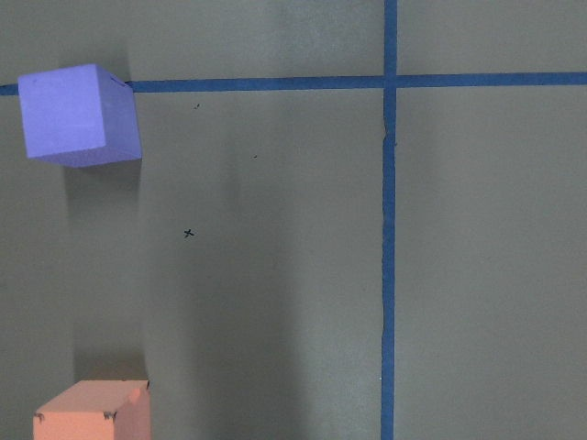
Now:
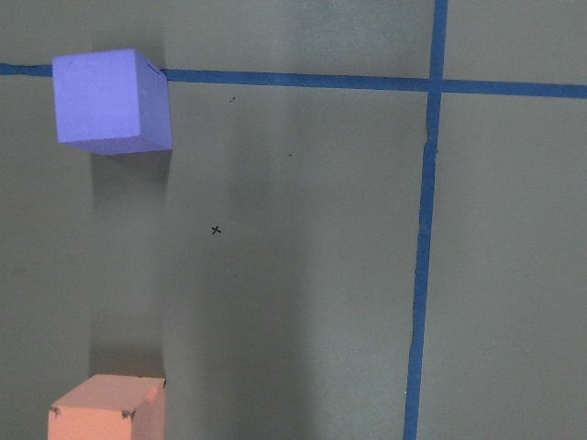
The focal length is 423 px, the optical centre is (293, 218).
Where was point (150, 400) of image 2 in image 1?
[133, 401]
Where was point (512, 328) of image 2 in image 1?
[478, 310]
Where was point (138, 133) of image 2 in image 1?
[103, 144]
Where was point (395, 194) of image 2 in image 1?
[359, 188]
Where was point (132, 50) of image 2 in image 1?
[94, 66]
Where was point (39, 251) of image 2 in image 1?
[19, 264]
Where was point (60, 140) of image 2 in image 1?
[29, 155]
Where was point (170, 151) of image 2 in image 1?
[139, 160]
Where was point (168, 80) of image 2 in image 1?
[134, 91]
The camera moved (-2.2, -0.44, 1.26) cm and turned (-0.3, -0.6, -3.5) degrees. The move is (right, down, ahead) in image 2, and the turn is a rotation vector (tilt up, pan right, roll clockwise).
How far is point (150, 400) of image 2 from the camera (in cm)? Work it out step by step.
Same point in image 1: (133, 401)
Lens distortion: small
Without the rotation = (133, 401) rotated by (0.3, 0.6, 3.5) degrees = (128, 388)
Disparity in x = 128 - 150 = -22 px
Pixels from centre = 128 - 293 = -165 px
Depth = (focal length * move right - pixels from centre * move ahead) / disparity = (423 * (-2.2) - (-165) * 1.26) / (-22) = (-930.6 - (-207.9)) / (-22) = -722.7 / (-22) = 32.9 cm
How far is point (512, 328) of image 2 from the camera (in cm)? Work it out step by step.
Same point in image 1: (478, 310)
Lens distortion: small
Without the rotation = (478, 310) rotated by (0.3, 0.6, 3.5) degrees = (477, 319)
Disparity in x = 477 - 512 = -35 px
Pixels from centre = 477 - 293 = 184 px
Depth = (focal length * move right - pixels from centre * move ahead) / disparity = (423 * (-2.2) - 184 * 1.26) / (-35) = (-930.6 - 231.84) / (-35) = -1162.44 / (-35) = 33.2 cm
